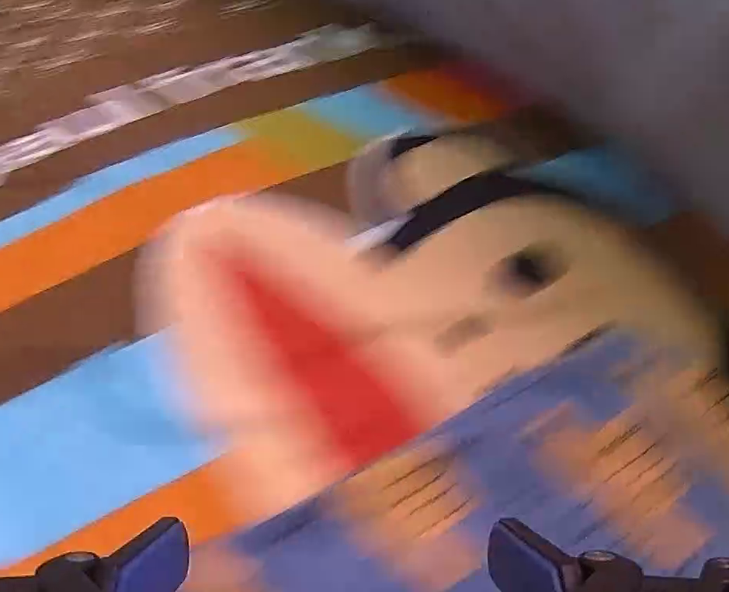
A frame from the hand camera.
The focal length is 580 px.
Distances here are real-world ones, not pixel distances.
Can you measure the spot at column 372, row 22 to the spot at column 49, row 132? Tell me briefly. Around 30.3 cm.
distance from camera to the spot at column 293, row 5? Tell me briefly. Approximately 53.4 cm.
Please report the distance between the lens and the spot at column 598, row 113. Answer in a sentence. It's roughly 38.7 cm from the lens.
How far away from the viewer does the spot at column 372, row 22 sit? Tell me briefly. Estimated at 50.7 cm.
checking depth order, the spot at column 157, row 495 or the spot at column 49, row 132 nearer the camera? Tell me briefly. the spot at column 157, row 495
